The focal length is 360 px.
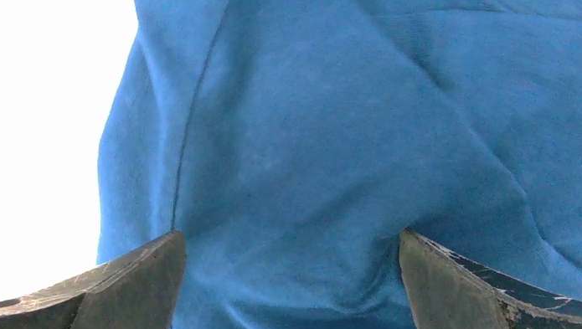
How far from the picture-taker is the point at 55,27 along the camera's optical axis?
0.580 ft

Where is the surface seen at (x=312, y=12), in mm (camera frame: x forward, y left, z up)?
(131, -8, 54)

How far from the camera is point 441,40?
126 millimetres

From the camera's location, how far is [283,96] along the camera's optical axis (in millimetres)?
136

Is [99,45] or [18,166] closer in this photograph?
[99,45]

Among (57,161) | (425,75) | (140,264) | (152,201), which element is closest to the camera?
(140,264)

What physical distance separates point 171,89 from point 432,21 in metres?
0.10

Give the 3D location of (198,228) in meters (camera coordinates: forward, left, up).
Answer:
(0.149, 0.038, -0.027)

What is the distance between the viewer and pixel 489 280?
3.48 inches

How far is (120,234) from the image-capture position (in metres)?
0.16

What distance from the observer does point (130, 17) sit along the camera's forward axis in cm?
16.1

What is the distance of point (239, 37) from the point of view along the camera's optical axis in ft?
0.45

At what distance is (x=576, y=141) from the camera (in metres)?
0.12

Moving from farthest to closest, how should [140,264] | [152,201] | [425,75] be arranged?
1. [152,201]
2. [425,75]
3. [140,264]

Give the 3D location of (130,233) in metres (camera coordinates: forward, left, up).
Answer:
(0.155, 0.069, -0.030)

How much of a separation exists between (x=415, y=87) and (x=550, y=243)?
2.97 inches

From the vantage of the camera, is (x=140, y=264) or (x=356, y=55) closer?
(x=140, y=264)

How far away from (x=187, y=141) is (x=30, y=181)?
0.423 feet

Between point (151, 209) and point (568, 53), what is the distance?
0.16 meters

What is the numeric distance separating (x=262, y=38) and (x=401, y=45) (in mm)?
50

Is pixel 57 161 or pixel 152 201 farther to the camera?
pixel 57 161

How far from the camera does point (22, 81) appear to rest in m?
0.19

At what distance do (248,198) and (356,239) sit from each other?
0.148 feet
